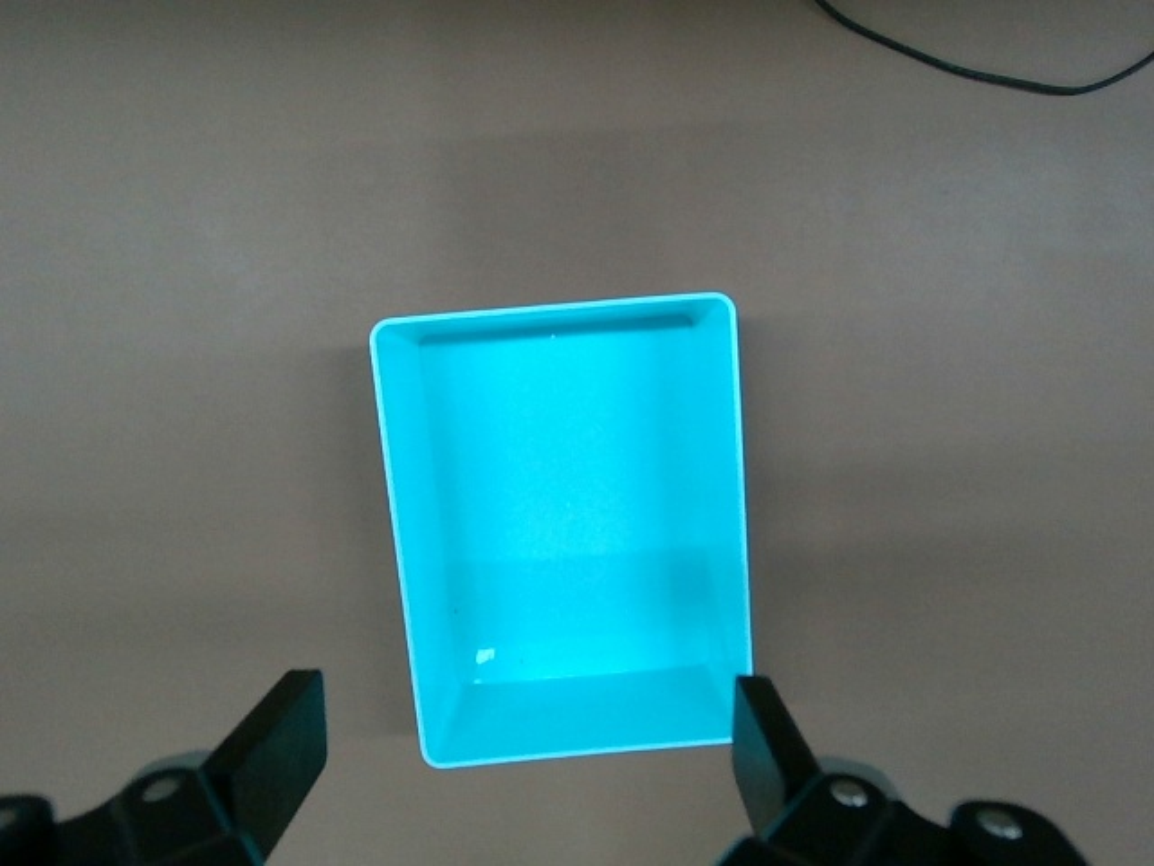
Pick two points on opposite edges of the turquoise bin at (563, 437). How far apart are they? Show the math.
True size ≈ 23.9 cm
Edge pixels: (396, 544), (743, 514)
Size in pixels = √((743 − 396)² + (544 − 514)²) = 348 px
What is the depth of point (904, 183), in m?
0.543
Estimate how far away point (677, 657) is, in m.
0.590
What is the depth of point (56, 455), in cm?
56.1
